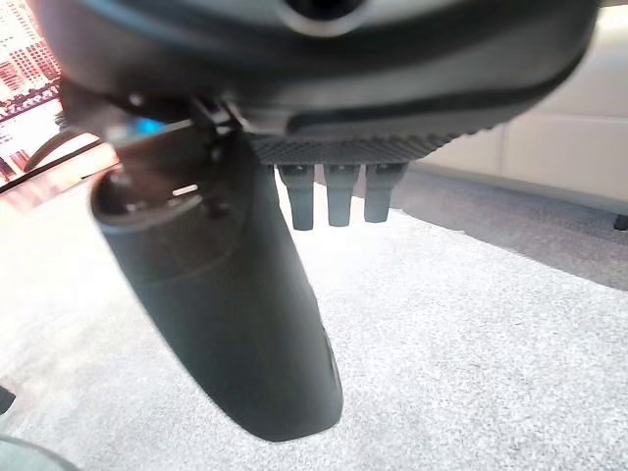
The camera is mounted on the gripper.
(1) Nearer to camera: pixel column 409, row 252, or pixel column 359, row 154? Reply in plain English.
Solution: pixel column 359, row 154
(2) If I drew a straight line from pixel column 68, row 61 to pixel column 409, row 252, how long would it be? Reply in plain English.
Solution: That's roughly 66.1 cm.
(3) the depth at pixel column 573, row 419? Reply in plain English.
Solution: The camera is 33.7 cm from pixel column 573, row 419.
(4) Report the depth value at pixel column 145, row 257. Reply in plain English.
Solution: It's roughly 5.8 cm from the lens.
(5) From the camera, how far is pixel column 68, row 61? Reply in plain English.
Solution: Its depth is about 4.8 cm.
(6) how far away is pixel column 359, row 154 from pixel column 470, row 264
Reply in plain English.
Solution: About 58.0 cm apart.
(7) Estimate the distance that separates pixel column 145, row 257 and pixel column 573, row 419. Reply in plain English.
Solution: My estimate is 48.1 cm.
